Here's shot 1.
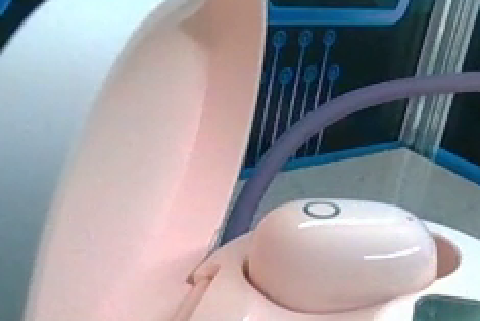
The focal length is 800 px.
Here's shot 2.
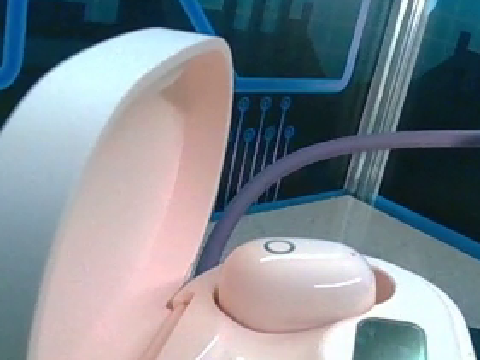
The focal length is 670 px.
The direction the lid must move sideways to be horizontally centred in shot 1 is right.
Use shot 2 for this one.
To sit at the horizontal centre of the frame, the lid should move right.
